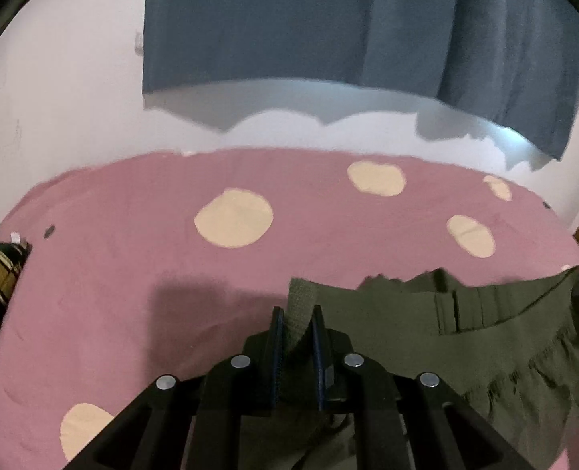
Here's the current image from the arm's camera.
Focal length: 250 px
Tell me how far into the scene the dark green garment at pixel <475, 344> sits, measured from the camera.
16.3 cm
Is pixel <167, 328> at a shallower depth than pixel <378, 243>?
yes
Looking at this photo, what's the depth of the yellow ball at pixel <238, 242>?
I can't answer that: there isn't a yellow ball in the photo.
